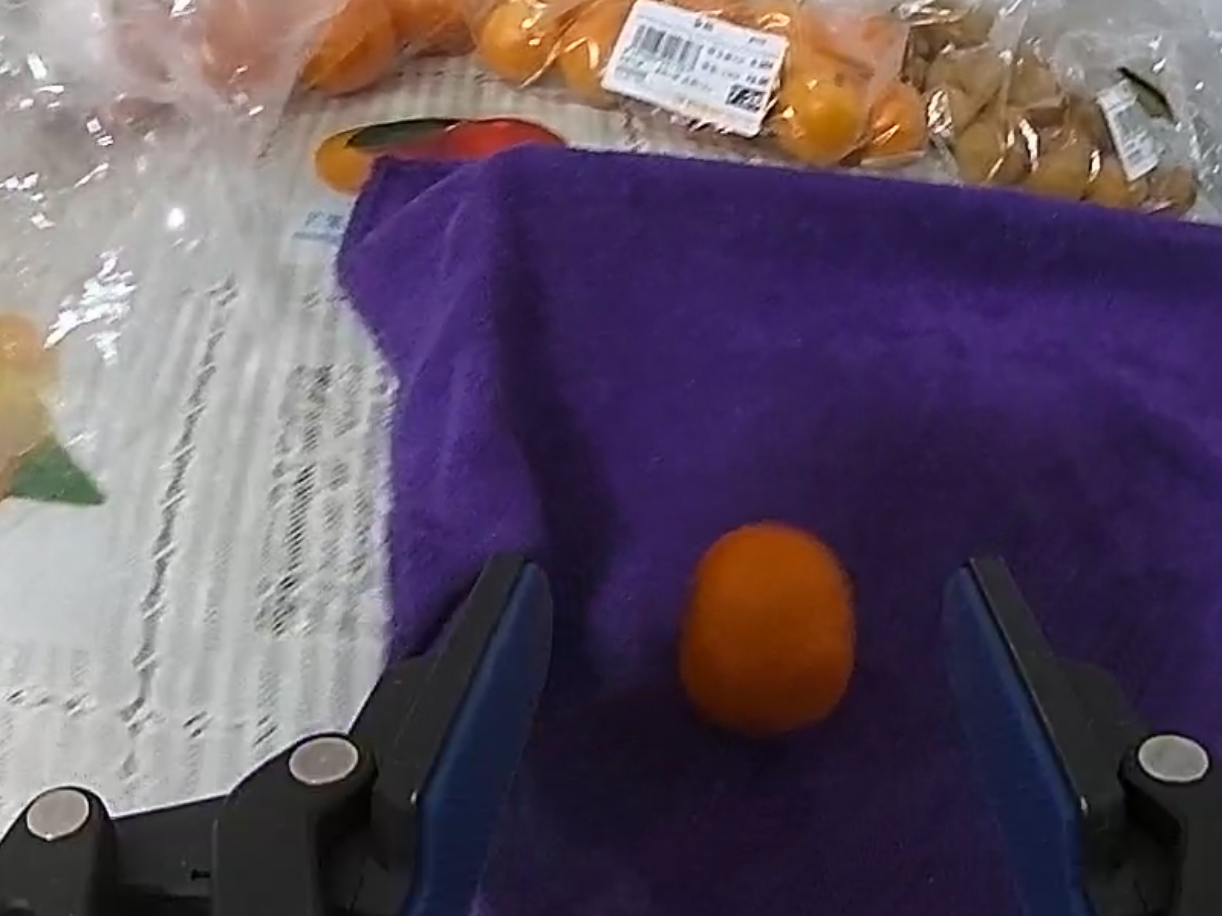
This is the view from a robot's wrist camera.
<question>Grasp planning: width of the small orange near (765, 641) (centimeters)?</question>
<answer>3.3 cm</answer>
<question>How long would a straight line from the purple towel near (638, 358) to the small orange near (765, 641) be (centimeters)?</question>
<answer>9.7 cm</answer>
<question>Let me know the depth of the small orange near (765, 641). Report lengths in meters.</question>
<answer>0.166 m</answer>
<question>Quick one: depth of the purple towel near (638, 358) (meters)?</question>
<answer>0.242 m</answer>
